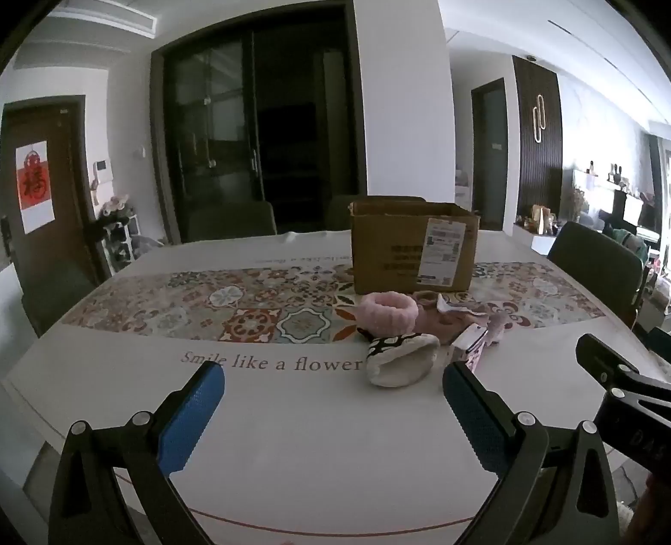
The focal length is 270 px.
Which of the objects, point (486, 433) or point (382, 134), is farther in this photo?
point (382, 134)

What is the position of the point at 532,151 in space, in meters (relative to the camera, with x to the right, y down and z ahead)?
(2.081, -1.326, 2.006)

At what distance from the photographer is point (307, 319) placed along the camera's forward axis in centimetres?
43.9

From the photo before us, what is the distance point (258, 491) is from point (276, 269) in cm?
51.8

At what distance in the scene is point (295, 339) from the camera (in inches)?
15.37

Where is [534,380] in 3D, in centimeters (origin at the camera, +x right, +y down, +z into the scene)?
(27.1, 14.1, 26.1)

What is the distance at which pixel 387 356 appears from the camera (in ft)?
0.934

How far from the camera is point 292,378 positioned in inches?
12.52

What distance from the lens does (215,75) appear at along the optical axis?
1402 millimetres

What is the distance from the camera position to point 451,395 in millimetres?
93

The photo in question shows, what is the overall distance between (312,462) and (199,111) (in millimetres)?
2170

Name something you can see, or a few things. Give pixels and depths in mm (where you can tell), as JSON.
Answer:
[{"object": "pink tissue pack", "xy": [470, 346], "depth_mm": 246}, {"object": "fluffy pink ring band", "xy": [388, 314]}, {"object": "white table", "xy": [294, 426], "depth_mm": 250}, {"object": "open cardboard box", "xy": [414, 248], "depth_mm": 450}, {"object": "black patterned cuff", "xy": [401, 357], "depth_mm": 292}, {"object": "patterned runner", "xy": [251, 310], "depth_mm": 473}]

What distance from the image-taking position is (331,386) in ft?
0.992

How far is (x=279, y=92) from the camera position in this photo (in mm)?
1520

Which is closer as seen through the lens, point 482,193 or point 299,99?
point 299,99

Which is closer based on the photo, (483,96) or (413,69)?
(413,69)

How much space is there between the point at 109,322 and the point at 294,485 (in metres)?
0.560

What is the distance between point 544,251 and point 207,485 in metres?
2.937
